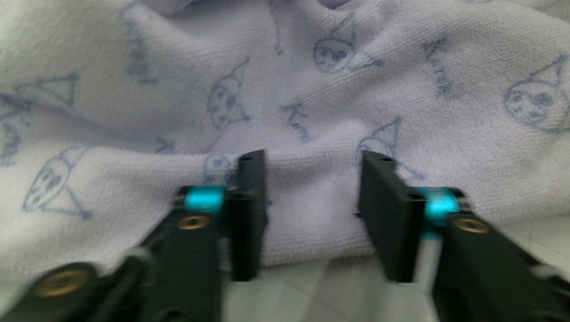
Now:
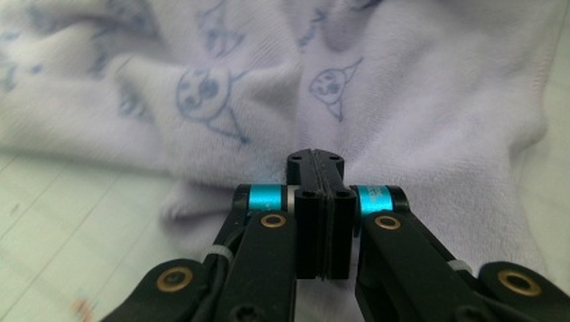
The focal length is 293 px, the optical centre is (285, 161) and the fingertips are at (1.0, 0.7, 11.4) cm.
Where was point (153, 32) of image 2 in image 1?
[76, 114]
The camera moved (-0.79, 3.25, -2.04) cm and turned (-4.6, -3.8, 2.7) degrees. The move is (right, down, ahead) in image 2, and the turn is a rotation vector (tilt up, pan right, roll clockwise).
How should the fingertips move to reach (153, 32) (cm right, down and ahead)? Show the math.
Match in image 1: (76, 114)
Lens distortion: small
Without the rotation = (76, 114) rotated by (4.6, 3.8, -2.7) degrees = (99, 101)
Shift in y = 101 − 32 = 69 px
Pixels from centre = 101 − 161 = -60 px
Depth = (focal length × move down − pixels from centre × move ahead) ÷ shift = (293 × 3.25 − (-60) × (-2.04)) ÷ 69 = (952.25 − 122.4) ÷ 69 = 829.85 ÷ 69 = 12.0 cm
Right of the camera = (x − centre x) × depth ÷ focal length = (153 − 285) × 12.0 ÷ 293 = -5.4 cm
Down from the camera = (y − centre y) × depth ÷ focal length = (32 − 161) × 12.0 ÷ 293 = -5.3 cm
Offset = (right, down, depth) − fingertips = (-5.4, -5.3, 12.0) − (1.0, 0.7, 11.4) = (-6.4, -6.0, 0.6) cm
Between the fingers? no
